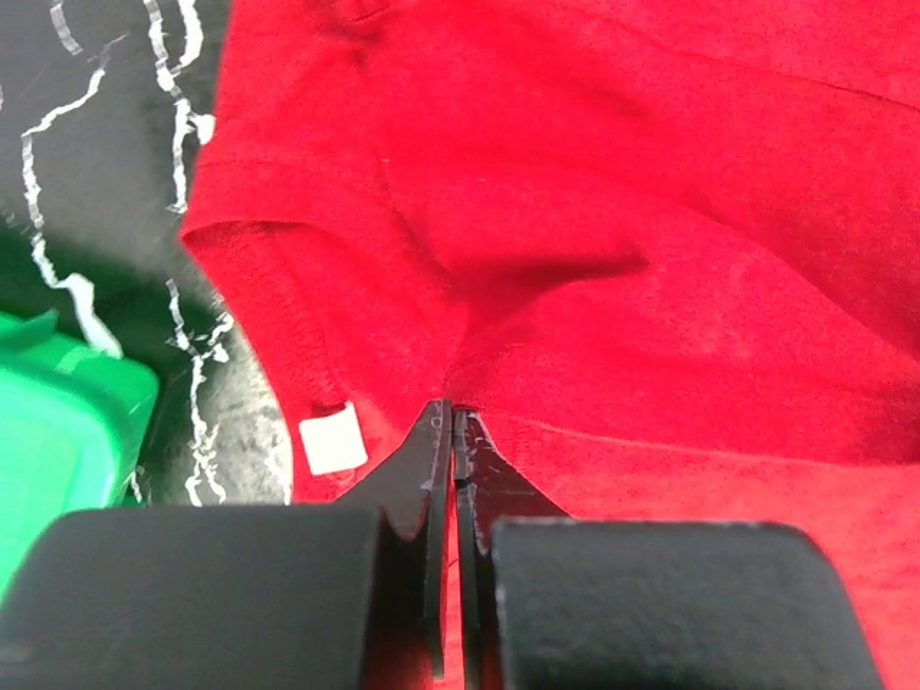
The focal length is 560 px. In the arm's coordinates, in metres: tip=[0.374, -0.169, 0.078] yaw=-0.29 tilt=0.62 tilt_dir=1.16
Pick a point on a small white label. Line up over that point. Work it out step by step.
Small white label: pixel (334, 442)
Where the gripper would land: (442, 364)
Gap right in the image ≈ -0.040 m
Gap up in the image ≈ -0.031 m
Image right, in the arm's axes = (cos(yaw), sin(yaw)) = (cos(-0.29), sin(-0.29)) = (0.958, -0.286)
Image up, in the arm's axes = (-sin(yaw), cos(yaw)) = (0.286, 0.958)
Move = gap right · image right + gap up · image up = -0.040 · (0.958, -0.286) + (-0.031) · (0.286, 0.958) = (-0.047, -0.018) m
Target = tip + move = (0.374, -0.169) + (-0.047, -0.018) = (0.327, -0.187) m
Distance to move = √((-0.047)² + (-0.018)²) = 0.050 m
Lined up before the move (within 0.02 m)? 0.050 ≥ 0.02, so no
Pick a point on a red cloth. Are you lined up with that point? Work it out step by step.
Red cloth: pixel (618, 226)
Where the gripper would land: (442, 364)
Gap right in the image ≈ 0.054 m
Gap up in the image ≈ 0.050 m
Image right, in the arm's axes = (cos(yaw), sin(yaw)) = (cos(-0.29), sin(-0.29)) = (0.958, -0.286)
Image up, in the arm's axes = (-sin(yaw), cos(yaw)) = (0.286, 0.958)
Move = gap right · image right + gap up · image up = 0.054 · (0.958, -0.286) + 0.050 · (0.286, 0.958) = (0.066, 0.032) m
Target = tip + move = (0.374, -0.169) + (0.066, 0.032) = (0.440, -0.137) m
Distance to move = √(0.066² + 0.032²) = 0.073 m
Lined up (within 0.02 m)? 0.073 ≥ 0.02, so no
